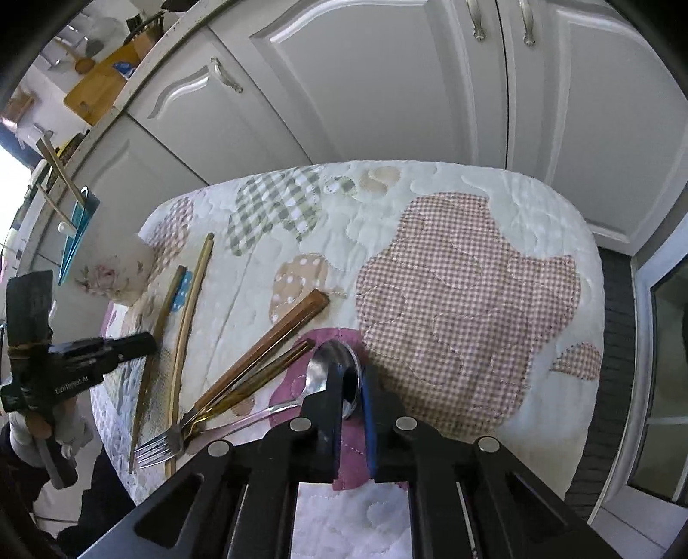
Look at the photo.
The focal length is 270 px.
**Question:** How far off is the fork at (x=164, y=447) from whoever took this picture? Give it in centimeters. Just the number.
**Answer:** 15.4

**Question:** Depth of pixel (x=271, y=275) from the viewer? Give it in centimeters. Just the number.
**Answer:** 17.5

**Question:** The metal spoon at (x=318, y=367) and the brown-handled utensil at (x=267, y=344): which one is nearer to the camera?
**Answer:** metal spoon

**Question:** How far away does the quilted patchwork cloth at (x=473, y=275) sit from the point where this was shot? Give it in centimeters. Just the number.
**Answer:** 12.3

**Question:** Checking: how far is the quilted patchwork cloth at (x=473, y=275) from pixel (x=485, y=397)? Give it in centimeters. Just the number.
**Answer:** 6.0

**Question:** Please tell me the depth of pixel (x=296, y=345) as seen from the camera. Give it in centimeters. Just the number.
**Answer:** 14.9

